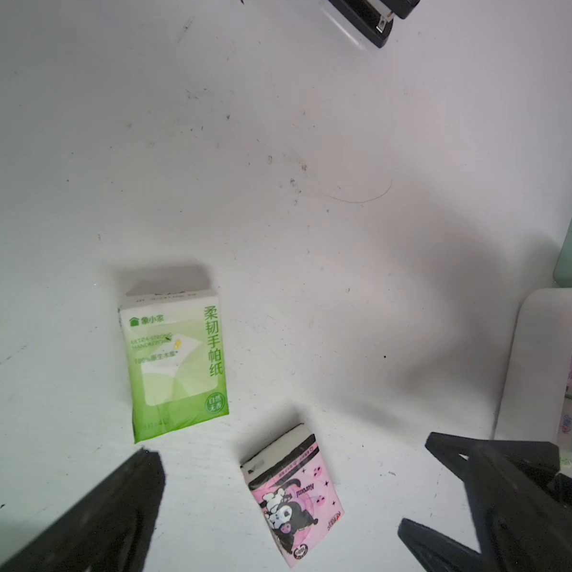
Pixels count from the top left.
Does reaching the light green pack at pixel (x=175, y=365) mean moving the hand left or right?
I'd say left.
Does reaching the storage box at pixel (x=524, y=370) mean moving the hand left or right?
I'd say right.
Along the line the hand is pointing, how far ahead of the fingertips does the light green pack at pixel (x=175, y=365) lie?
About 8.2cm.
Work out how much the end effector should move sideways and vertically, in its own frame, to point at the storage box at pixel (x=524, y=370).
To line the gripper up with the storage box at pixel (x=524, y=370) in its own frame, it should move 22.9cm right and 15.3cm down.
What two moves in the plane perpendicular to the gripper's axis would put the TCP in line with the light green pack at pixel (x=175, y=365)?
It's 8.0cm left and 3.5cm down in the gripper's frame.
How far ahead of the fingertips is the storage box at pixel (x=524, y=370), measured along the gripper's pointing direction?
Roughly 21.1cm.
